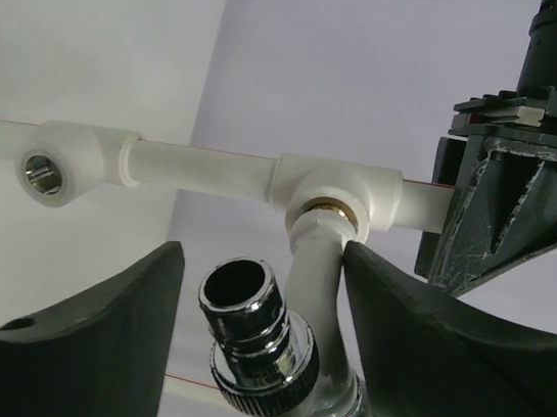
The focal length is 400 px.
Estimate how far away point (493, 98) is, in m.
0.177
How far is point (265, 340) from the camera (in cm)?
8.5
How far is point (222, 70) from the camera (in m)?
0.808
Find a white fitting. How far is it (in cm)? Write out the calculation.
Pixel: (87, 155)
Edge pixels: (18, 159), (128, 171)
Size in pixels = √((128 - 18)² + (171 - 159)²) = 111 px
Actual size ≈ 6.3 cm
Distance from the camera = focal length × actual size / size in pixels = 400 × 6.3 / 111 = 22.7 cm
